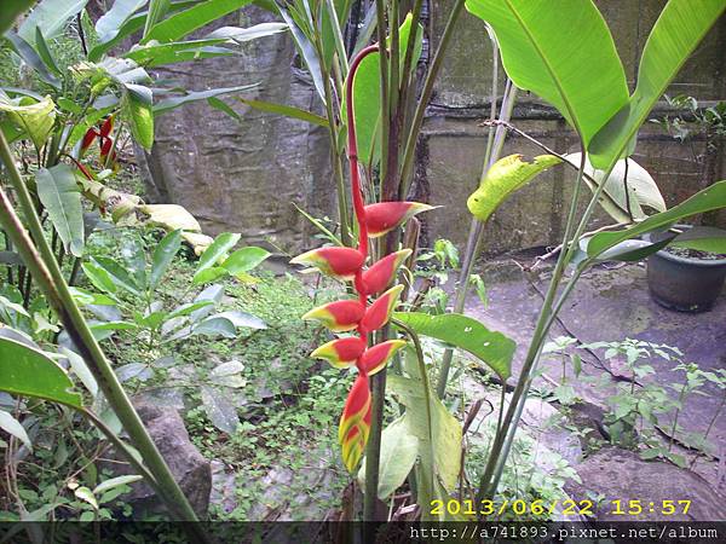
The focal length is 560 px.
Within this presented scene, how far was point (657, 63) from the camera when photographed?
0.74 meters

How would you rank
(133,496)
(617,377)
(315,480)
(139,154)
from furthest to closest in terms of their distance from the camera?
(139,154) > (617,377) > (315,480) > (133,496)

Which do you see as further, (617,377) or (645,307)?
(645,307)

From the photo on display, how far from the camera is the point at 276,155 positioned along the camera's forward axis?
2.69m

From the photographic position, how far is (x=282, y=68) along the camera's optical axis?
2.63m

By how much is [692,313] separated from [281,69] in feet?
7.54

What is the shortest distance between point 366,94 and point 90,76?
450mm

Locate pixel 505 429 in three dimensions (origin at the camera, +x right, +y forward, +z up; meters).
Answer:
(0.22, 0.85, -0.24)

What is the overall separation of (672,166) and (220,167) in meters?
2.43

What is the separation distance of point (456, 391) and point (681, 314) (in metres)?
1.77

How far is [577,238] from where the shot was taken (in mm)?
802

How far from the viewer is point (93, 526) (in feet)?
2.79

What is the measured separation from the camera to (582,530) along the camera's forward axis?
3.62ft

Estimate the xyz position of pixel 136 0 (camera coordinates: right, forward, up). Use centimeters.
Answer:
(-51, 126, 61)

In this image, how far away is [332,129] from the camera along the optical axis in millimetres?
1042

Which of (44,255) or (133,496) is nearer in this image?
(44,255)

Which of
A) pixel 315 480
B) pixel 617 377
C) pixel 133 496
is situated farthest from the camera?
pixel 617 377

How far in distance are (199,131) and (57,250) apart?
134 centimetres

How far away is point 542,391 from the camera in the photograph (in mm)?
1596

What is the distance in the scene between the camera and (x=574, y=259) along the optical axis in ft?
2.79

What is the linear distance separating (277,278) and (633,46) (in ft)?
7.40

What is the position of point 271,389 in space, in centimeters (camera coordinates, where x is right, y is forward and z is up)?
(-23, 139, -29)

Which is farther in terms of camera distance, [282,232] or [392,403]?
[282,232]
